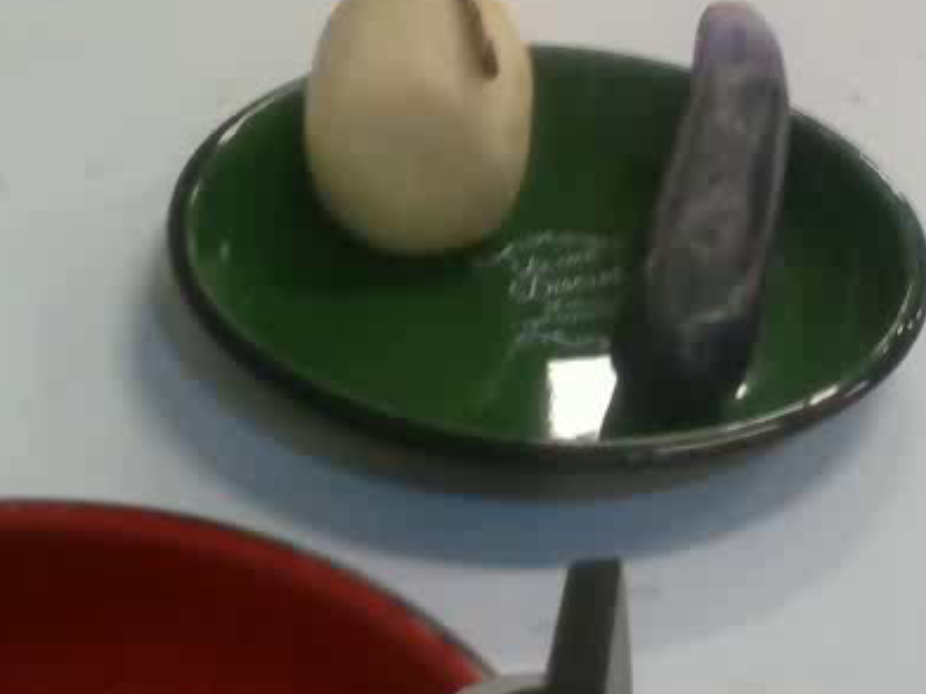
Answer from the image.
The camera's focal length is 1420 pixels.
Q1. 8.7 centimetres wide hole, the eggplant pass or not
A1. yes

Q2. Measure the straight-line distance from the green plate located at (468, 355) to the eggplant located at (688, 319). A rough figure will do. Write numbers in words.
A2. seven centimetres

